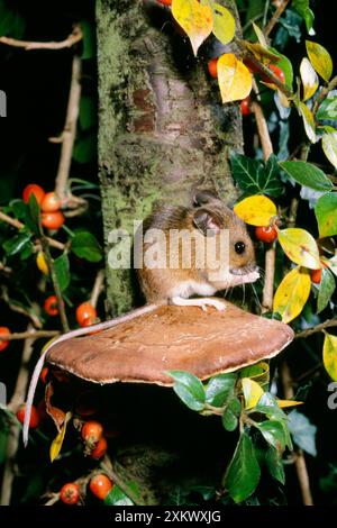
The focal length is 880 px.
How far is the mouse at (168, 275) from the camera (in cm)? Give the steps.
Edge pixels: (25, 405), (254, 247)
Physical span ≈ 14.5 cm
Span in pixels = sqrt((254 - 25)^2 + (405 - 247)^2) = 278 px
Distance from the camera = focal length * physical span / span in pixels = 880 * 14.5 / 278 = 45.9 cm
